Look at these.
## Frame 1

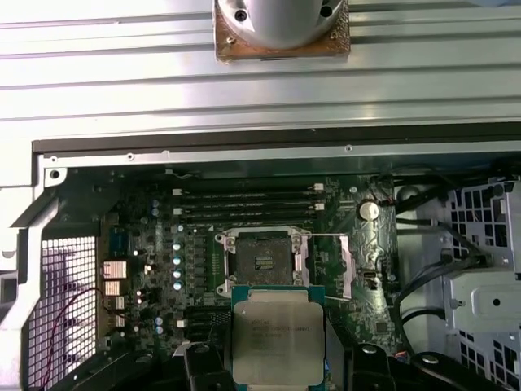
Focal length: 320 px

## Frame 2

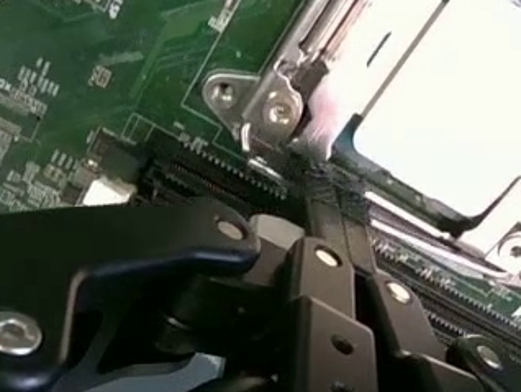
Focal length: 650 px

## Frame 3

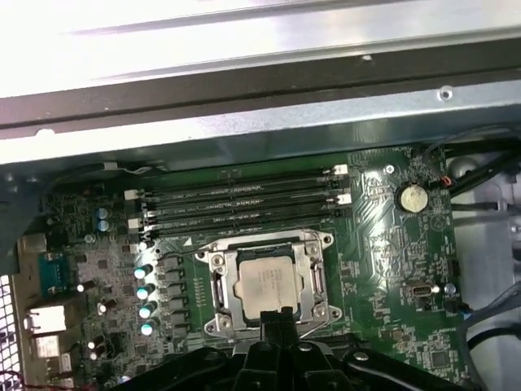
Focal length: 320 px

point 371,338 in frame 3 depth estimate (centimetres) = 24
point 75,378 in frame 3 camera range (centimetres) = 23
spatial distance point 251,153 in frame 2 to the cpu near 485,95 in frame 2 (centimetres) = 5
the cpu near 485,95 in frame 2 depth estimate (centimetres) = 14
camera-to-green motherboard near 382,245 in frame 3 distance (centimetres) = 24
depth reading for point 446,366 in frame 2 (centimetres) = 10
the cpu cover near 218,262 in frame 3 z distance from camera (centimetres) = 23
